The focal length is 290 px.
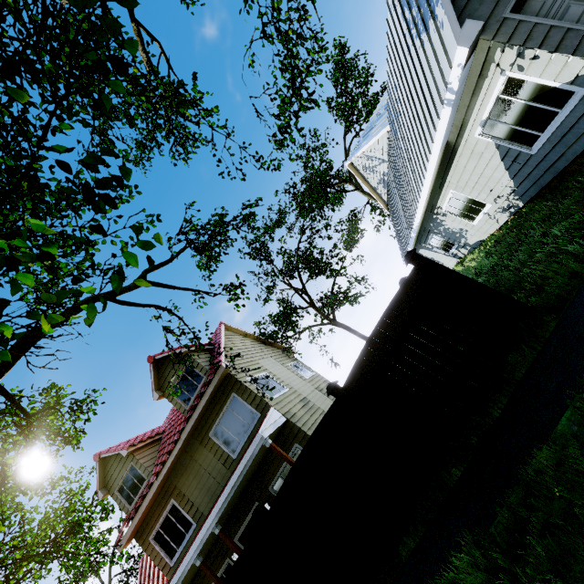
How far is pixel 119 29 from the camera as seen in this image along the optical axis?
2.04 m

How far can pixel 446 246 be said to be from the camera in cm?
1570

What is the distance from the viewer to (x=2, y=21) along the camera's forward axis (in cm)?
568

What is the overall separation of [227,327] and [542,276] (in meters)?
14.3

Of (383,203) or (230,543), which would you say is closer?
(230,543)

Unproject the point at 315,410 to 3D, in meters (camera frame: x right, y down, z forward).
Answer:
(1.01, 5.11, 12.63)

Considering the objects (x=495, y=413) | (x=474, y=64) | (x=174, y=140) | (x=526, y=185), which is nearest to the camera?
(x=495, y=413)

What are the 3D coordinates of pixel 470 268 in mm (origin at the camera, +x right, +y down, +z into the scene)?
(7436, -970, 12172)

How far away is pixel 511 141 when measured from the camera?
700cm

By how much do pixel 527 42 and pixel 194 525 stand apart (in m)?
16.5

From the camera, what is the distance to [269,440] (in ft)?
29.2

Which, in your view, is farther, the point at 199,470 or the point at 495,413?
the point at 199,470

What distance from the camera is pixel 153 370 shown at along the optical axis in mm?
12398

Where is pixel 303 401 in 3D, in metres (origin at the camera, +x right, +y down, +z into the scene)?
(0.50, 4.82, 12.80)

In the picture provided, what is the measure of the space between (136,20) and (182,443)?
47.2 feet

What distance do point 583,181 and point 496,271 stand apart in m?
2.69

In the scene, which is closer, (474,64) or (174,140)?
(474,64)

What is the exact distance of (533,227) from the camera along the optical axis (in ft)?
22.7

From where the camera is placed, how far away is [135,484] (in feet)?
40.4

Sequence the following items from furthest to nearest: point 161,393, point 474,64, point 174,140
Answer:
point 161,393 → point 174,140 → point 474,64

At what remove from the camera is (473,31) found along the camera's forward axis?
5.00m

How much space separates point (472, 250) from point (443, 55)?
10.7 metres

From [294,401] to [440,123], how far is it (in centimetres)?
1070
